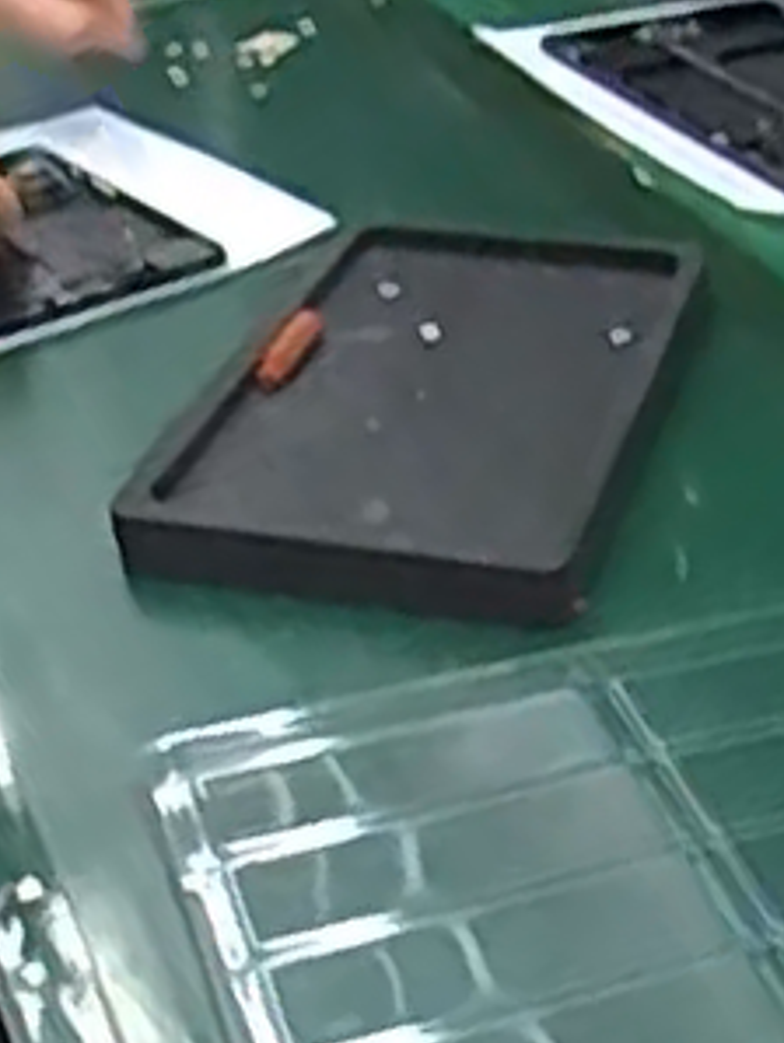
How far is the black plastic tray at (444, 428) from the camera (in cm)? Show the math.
Endpoints: (127, 573), (698, 256)
Physical size ≈ 24.2 cm
Size in pixels = √((698 − 127)² + (573 − 256)²) = 653 px
Focal length ≈ 1990 px
Distance = focal length × physical size / size in pixels = 1990 × 24.2 / 653 = 73.7 cm
